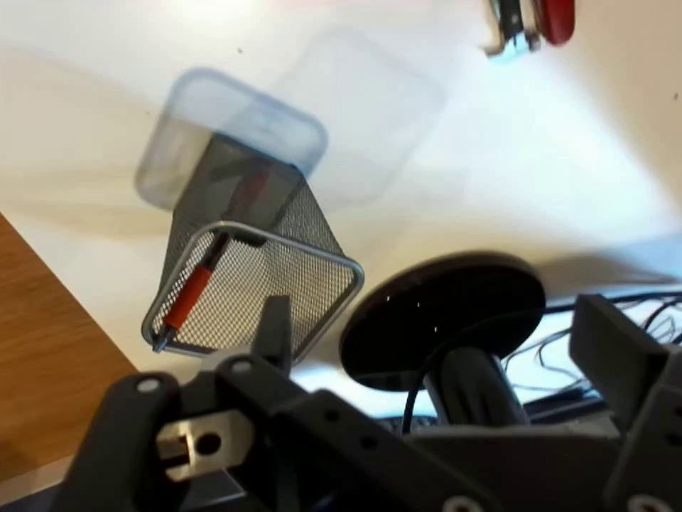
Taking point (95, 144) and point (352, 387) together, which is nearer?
point (95, 144)

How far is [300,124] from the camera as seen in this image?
13.20 inches

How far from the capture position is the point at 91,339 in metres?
1.538

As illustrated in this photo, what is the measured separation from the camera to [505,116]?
14.45 inches

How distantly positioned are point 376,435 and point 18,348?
67.56 inches

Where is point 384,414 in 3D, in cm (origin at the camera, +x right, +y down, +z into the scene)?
(5.1, 18.4, 60.5)

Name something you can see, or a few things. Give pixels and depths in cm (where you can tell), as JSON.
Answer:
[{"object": "gray pen holder", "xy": [310, 246]}, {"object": "orange pen", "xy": [188, 298], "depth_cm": 27.6}]

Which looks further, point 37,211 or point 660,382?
point 37,211

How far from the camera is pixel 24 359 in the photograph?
1.533 meters

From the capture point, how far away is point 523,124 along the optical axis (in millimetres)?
373

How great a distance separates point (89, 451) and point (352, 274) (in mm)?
233

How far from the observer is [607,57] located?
0.352m

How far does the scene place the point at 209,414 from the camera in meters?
0.111

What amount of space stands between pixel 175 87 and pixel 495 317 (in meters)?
0.334

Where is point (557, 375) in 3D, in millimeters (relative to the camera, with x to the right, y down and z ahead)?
(253, 141, 614)

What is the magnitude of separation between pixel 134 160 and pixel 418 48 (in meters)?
0.190

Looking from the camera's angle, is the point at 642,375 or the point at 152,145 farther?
the point at 152,145

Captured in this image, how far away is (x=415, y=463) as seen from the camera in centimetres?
7.8
